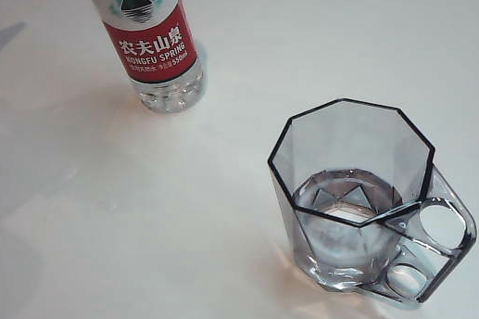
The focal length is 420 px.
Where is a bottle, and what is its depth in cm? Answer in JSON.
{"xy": [137, 3], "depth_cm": 28.4}
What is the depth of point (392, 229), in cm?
18.7
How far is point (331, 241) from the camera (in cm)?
21.6
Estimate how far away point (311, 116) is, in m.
0.227
